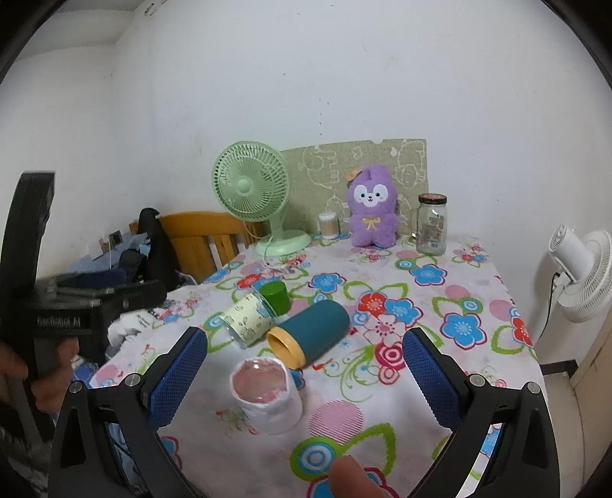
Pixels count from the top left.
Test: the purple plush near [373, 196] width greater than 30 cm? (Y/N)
N
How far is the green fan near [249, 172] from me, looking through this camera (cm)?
53.6 cm, roughly.
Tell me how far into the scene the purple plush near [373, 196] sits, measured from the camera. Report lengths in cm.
The purple plush near [373, 196] sits about 57.7 cm away.
